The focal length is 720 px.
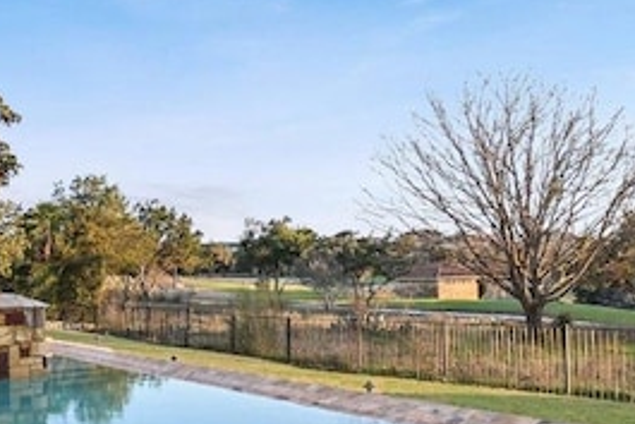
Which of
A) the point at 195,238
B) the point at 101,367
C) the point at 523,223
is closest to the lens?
the point at 101,367

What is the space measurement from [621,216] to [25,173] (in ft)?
44.5

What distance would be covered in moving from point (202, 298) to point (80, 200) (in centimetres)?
677

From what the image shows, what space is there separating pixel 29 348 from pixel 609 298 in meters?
27.0

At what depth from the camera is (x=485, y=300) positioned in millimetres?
32782

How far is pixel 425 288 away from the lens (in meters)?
37.0

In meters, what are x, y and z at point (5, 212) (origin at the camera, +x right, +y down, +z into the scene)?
(-7.91, -0.01, 17.23)

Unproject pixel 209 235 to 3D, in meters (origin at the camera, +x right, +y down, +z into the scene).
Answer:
(-6.81, 1.50, 44.51)

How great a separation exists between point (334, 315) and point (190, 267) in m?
26.7

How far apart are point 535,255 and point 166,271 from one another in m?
22.3

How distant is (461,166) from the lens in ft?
56.3

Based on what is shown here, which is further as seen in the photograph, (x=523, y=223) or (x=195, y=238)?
(x=195, y=238)

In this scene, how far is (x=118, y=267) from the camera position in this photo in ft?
73.7

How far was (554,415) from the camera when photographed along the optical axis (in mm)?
8610

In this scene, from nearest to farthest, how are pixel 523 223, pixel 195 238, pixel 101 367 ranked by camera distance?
pixel 101 367
pixel 523 223
pixel 195 238

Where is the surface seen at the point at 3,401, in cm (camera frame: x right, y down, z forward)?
(-406, 248, 872)

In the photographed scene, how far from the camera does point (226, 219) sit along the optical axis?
44.1 m

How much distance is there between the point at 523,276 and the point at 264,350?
571 centimetres

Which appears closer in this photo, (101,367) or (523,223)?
(101,367)

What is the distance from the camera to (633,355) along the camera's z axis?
10.8 m

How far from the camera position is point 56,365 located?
11792mm

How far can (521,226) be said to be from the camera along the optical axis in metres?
16.8
